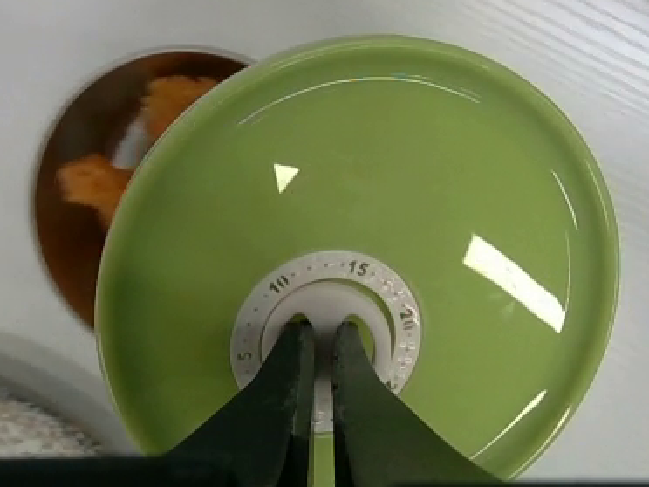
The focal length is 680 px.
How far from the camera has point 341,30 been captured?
0.28m

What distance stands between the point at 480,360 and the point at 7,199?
9.24 inches

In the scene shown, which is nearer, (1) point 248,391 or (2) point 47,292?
(1) point 248,391

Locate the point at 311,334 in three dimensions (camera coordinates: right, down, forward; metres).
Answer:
(-0.003, 0.018, 0.136)

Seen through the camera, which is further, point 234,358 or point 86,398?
point 86,398

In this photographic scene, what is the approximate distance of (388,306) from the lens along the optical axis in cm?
14.6

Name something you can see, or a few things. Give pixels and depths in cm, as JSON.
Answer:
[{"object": "green lid", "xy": [447, 217], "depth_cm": 14.4}, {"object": "food", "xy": [164, 103], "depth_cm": 23.5}]

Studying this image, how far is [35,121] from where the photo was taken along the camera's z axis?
0.29 metres

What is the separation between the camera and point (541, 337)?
0.509 feet

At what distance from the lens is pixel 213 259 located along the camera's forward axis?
142 millimetres

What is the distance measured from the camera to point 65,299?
9.45 inches

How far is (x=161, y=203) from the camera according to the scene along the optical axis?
138 millimetres

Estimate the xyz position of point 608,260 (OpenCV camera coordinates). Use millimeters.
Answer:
(63, 4, 152)

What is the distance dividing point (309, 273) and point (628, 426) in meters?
0.23

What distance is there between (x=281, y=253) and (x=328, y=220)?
1.2cm

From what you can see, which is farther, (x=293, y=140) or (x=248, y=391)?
(x=293, y=140)

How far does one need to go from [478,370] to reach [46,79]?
0.753 ft

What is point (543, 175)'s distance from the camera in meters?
0.14
